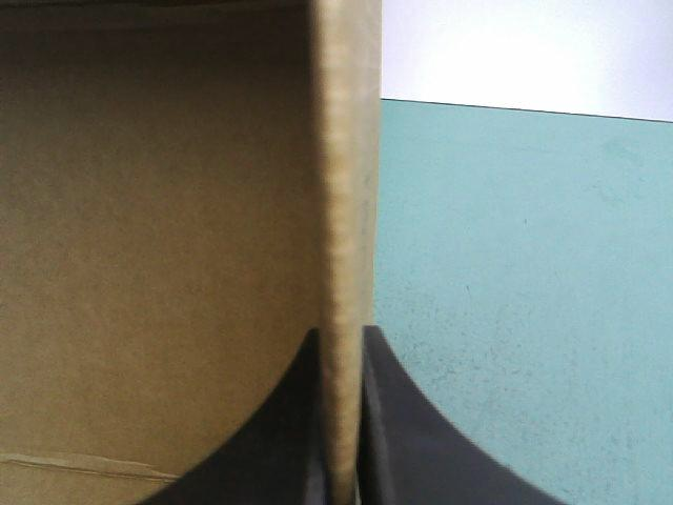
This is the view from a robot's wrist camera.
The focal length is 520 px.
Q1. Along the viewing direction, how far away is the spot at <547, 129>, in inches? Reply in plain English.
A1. Along the camera's viewing axis, the spot at <547, 129> is 21.0 inches out.

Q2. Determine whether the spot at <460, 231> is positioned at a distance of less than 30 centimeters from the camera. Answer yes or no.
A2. no

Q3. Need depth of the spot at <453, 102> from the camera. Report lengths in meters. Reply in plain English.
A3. The z-distance from the camera to the spot at <453, 102> is 0.574 meters.

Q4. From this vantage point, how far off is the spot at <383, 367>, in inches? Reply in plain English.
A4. Along the camera's viewing axis, the spot at <383, 367> is 3.9 inches out.

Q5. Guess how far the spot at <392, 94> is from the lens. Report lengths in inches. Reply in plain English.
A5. Along the camera's viewing axis, the spot at <392, 94> is 23.1 inches out.

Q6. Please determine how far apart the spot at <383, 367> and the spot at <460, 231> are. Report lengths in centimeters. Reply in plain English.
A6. Between the spot at <383, 367> and the spot at <460, 231>, the distance is 39.6 centimeters.

